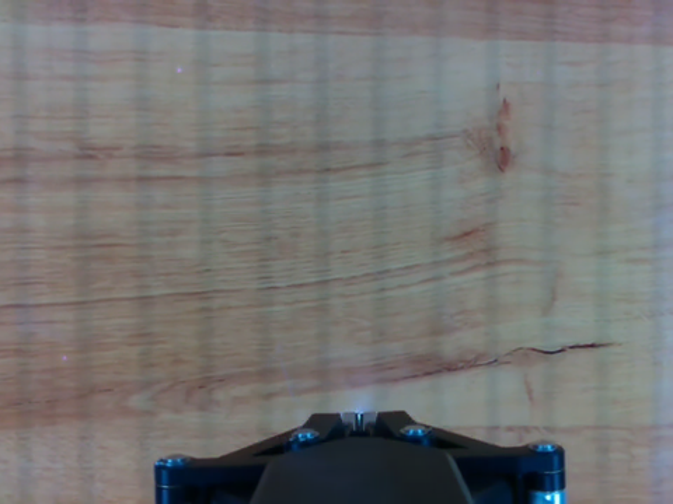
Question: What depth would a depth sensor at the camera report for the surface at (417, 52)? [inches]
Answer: 17.7 inches

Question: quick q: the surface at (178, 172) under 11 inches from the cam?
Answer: no

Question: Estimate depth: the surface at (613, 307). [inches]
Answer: 17.9 inches

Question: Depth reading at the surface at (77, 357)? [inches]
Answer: 17.4 inches

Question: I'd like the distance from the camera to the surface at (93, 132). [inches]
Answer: 17.3 inches

